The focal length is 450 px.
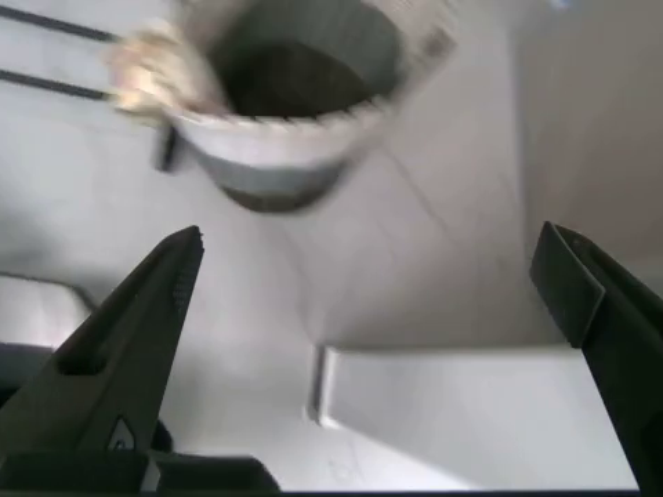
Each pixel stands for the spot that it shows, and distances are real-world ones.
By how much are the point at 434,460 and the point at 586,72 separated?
1077 mm

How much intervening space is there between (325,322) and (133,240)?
44.1 centimetres

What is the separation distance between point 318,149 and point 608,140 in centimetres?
77.9

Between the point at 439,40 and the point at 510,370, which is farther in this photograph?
the point at 439,40

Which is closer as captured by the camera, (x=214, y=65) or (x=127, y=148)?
(x=214, y=65)

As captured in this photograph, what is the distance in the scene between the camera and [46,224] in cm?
88.0

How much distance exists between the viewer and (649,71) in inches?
38.16

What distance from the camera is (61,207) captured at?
0.895m

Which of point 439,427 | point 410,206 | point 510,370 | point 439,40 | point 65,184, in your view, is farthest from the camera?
point 410,206

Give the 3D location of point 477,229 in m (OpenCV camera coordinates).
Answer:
(0.384, -0.049, 1.179)

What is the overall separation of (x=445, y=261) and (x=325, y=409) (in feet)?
1.605

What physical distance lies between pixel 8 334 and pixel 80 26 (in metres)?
0.715

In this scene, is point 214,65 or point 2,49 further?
point 2,49

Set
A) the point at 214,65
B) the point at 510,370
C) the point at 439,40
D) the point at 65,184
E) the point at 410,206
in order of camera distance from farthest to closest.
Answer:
the point at 410,206, the point at 65,184, the point at 214,65, the point at 439,40, the point at 510,370

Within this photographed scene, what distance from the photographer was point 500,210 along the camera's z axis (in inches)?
47.90

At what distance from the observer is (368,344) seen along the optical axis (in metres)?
1.020

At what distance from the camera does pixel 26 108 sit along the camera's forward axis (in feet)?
2.997

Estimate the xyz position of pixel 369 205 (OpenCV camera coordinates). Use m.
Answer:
(0.093, -0.106, 1.101)

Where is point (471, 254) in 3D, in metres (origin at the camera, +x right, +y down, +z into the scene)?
(0.363, 0.017, 1.158)

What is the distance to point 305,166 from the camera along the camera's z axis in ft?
2.349

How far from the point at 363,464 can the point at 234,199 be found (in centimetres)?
64.0

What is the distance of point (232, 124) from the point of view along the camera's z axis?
56.3cm

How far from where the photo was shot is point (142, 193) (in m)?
0.948
